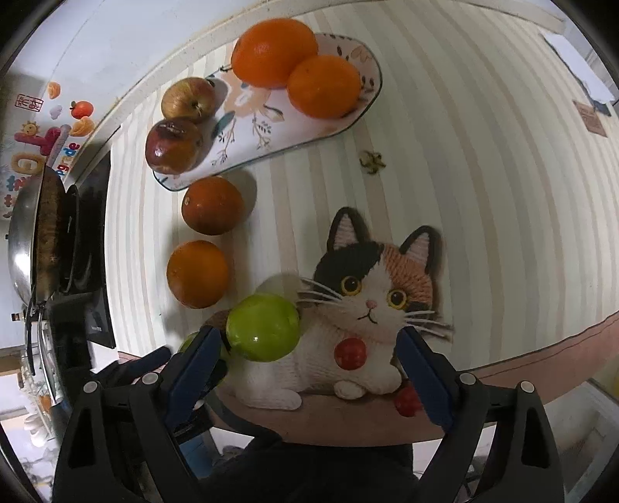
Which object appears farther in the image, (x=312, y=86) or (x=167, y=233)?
(x=167, y=233)

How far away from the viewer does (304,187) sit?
204 mm

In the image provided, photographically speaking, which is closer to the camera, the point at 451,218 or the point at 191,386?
the point at 191,386

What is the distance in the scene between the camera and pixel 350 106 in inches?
6.33

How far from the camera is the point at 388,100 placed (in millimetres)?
179

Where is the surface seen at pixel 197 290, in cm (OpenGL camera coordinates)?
(-9.4, -2.4, -19.0)

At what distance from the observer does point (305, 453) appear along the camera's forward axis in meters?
0.19

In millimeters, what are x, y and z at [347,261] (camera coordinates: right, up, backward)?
(33, 1, -193)

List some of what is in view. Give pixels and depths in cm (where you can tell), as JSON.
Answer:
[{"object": "plate", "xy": [247, 127], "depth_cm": 21.6}, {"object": "metal pan", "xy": [35, 239]}, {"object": "small dried scrap", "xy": [371, 161], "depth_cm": 18.5}, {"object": "printed cat", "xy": [371, 305], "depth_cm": 18.6}]

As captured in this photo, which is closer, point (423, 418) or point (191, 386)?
point (191, 386)

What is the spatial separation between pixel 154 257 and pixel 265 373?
0.20 meters

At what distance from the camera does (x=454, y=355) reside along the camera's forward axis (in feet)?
0.54

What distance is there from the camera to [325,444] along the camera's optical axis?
0.20m

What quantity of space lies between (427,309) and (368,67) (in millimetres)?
220

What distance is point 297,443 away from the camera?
208 millimetres

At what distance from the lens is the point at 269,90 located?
209 mm

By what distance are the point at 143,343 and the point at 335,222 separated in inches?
12.67

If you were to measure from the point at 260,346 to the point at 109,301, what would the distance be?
35.8 cm
